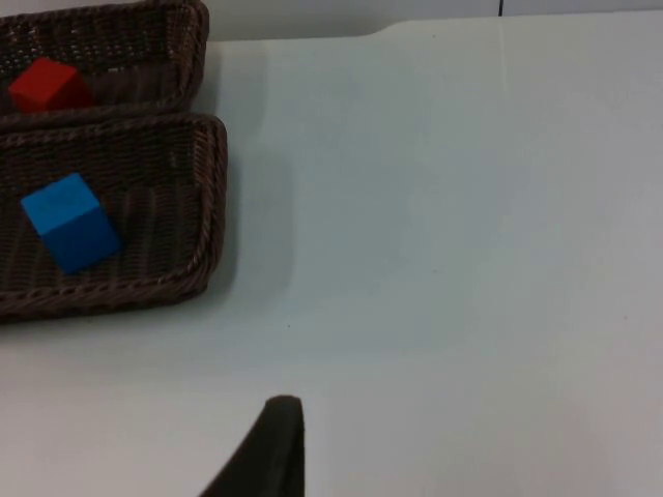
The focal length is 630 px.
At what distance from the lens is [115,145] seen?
0.554 metres

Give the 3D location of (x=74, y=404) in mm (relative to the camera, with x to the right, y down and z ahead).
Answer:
(-181, 97, 449)

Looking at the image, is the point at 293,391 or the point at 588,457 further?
the point at 293,391

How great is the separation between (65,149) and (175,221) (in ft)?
0.388

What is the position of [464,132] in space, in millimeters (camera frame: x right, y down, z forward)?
(126, -127, 596)

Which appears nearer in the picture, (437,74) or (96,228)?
(96,228)

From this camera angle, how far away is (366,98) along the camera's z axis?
25.37 inches

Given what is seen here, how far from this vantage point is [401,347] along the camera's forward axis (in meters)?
0.451

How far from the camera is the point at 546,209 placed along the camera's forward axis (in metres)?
0.522

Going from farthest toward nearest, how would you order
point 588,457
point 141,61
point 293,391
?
point 141,61
point 293,391
point 588,457

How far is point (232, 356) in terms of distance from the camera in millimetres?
461

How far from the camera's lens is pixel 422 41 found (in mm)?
700

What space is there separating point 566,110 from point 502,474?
368 mm

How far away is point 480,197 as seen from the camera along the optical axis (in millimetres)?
540

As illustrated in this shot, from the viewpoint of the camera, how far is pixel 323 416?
0.423m

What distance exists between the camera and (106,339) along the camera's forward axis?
1.585 feet

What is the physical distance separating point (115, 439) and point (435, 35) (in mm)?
533

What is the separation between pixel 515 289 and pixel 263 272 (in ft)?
0.643

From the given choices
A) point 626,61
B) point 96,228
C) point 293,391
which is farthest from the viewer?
point 626,61

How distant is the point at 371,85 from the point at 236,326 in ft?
1.042

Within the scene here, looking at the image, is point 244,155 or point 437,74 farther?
point 437,74

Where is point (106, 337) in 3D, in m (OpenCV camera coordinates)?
(-0.171, 0.054, 0.484)

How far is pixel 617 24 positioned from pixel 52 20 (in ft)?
1.975
